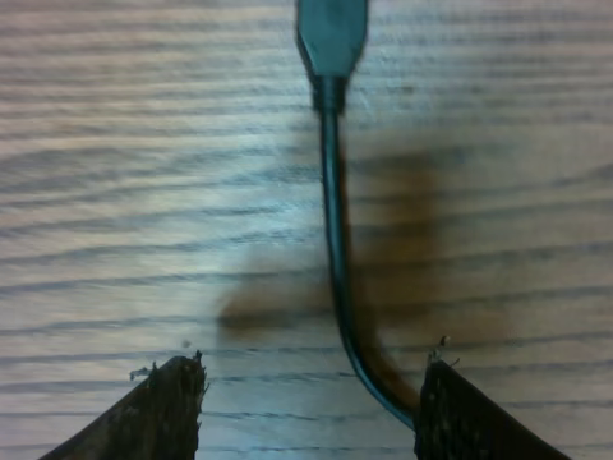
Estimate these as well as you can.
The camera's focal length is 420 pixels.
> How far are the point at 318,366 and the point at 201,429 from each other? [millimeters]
40 mm
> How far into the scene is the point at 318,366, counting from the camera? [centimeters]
11.3 cm
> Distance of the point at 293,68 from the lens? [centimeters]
10.2 cm
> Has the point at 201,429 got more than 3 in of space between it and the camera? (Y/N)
Y
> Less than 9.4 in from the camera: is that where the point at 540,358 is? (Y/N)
Y
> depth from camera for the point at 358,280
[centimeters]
10.8 cm
